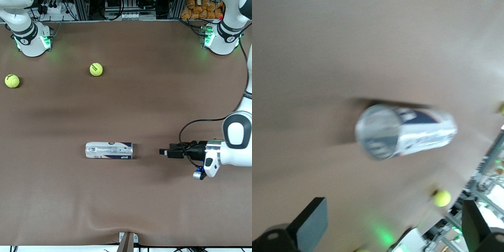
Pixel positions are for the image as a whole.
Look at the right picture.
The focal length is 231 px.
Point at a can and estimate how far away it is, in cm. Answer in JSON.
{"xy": [404, 131], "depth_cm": 30.1}
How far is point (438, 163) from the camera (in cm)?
74.2
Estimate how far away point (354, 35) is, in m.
0.24
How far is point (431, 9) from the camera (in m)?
0.31
